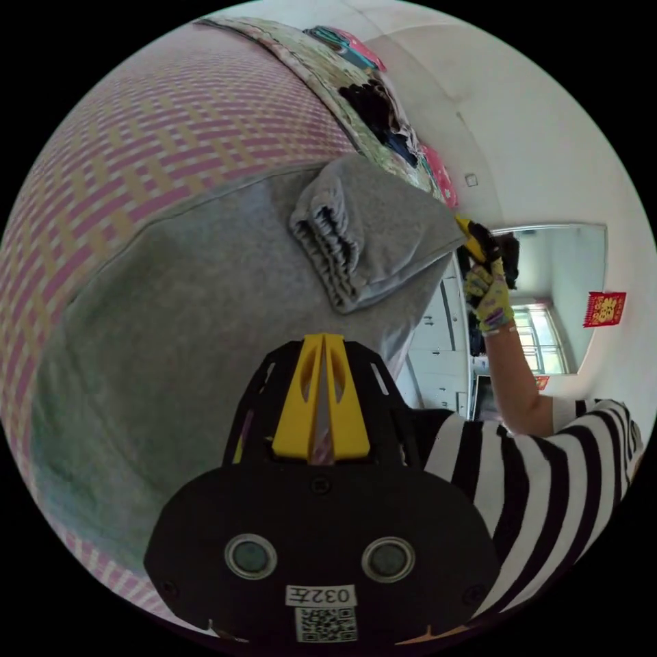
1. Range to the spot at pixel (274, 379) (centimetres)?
8.6 centimetres
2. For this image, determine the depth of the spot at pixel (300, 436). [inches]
2.6 inches
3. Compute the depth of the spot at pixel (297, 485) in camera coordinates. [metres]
0.045 metres
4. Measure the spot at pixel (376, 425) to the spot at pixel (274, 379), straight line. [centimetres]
5.0 centimetres
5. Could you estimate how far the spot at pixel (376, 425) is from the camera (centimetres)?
7.0 centimetres
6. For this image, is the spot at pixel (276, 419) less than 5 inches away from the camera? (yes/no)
Yes
